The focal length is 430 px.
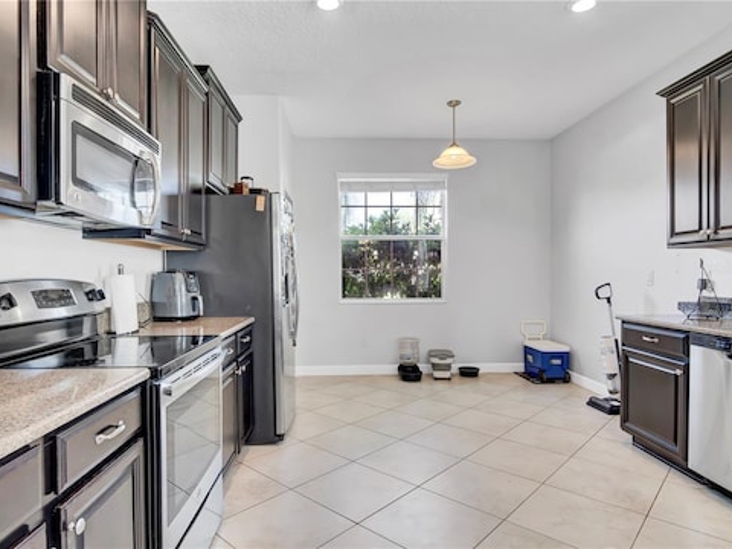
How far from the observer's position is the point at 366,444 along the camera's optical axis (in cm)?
312

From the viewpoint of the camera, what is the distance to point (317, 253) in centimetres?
519

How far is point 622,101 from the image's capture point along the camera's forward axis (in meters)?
4.01

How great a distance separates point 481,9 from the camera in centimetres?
267

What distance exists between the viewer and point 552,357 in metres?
4.82

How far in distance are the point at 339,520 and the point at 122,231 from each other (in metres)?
1.76

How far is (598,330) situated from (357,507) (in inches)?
128

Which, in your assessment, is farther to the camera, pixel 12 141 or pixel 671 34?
pixel 671 34

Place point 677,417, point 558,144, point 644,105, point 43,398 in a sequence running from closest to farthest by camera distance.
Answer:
point 43,398, point 677,417, point 644,105, point 558,144

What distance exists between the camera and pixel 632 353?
3.00m

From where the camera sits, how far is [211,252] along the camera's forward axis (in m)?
3.00

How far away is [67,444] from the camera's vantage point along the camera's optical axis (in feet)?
3.28

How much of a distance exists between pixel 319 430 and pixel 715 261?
3127 mm

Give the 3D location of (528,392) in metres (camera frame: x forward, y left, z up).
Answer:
(4.48, -1.67, -1.22)

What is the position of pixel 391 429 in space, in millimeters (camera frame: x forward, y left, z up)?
(3435, -198, -1231)

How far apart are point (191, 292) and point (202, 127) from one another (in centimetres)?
111

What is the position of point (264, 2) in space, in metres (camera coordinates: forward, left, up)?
(2.58, 0.61, 1.63)

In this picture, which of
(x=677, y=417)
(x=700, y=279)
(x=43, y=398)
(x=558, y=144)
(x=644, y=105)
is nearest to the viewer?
(x=43, y=398)

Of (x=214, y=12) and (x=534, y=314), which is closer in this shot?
(x=214, y=12)

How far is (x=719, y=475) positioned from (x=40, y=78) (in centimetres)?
347

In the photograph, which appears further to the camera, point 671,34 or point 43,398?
point 671,34

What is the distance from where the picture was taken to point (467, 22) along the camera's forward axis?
280cm

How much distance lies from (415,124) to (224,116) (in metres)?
2.16
